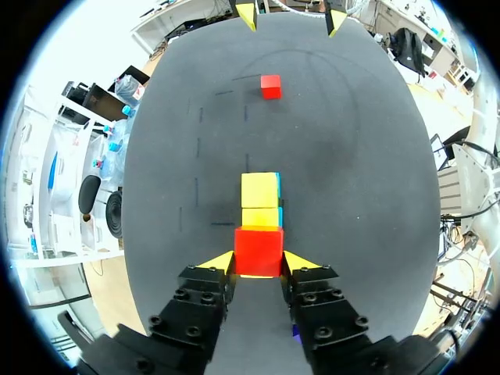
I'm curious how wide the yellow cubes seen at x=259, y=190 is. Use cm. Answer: 3.4 centimetres
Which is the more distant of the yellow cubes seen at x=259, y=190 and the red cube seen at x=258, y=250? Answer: the yellow cubes
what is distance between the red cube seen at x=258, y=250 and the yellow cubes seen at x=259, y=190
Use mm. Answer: 54 millimetres
